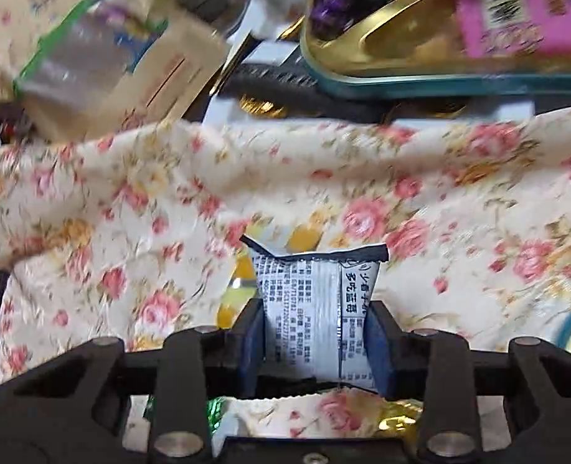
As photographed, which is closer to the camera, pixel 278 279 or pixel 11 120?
pixel 278 279

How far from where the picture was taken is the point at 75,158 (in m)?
0.300

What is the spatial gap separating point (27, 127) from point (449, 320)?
388 mm

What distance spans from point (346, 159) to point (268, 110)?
0.288 ft

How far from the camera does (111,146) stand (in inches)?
11.72

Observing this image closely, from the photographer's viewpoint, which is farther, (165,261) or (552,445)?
(165,261)

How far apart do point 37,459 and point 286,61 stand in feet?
0.979

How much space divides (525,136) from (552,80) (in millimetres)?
45

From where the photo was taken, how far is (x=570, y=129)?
205 millimetres

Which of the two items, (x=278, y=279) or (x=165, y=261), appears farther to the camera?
(x=165, y=261)

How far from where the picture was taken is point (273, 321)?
13.3 cm

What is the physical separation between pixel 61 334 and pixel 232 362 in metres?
0.289

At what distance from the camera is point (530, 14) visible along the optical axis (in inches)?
8.50

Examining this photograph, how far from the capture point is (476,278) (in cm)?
23.6

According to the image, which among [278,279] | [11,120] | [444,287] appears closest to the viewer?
[278,279]

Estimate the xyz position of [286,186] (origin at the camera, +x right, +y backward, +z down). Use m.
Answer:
(0.001, -0.287, -0.028)

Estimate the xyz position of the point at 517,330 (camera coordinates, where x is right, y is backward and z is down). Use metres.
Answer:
(0.120, -0.218, 0.053)

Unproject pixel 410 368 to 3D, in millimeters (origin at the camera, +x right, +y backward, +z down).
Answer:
(26, -92, 29)

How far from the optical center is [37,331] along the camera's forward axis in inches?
13.33

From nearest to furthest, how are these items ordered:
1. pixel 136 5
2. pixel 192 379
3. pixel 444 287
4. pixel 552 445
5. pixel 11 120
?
pixel 552 445
pixel 192 379
pixel 444 287
pixel 136 5
pixel 11 120

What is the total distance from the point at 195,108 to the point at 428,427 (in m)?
0.314

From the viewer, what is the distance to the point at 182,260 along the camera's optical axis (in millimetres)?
312

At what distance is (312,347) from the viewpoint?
130 millimetres
